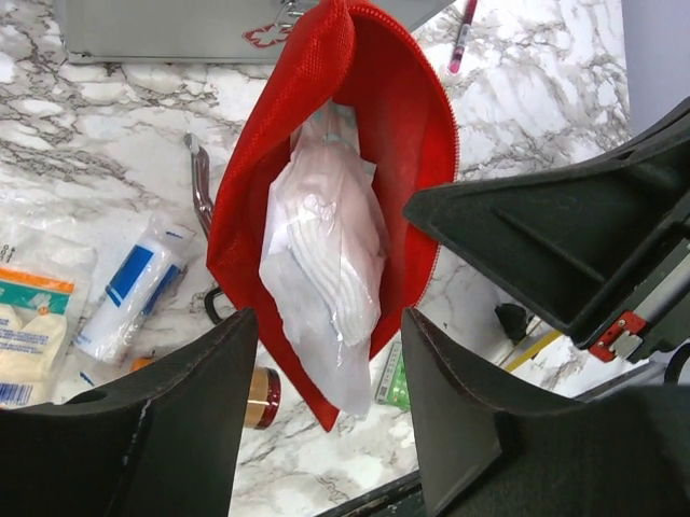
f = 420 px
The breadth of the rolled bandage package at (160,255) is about 3.1 cm.
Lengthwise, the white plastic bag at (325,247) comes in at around 12.0 cm.
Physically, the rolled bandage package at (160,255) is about 10.6 cm in length.
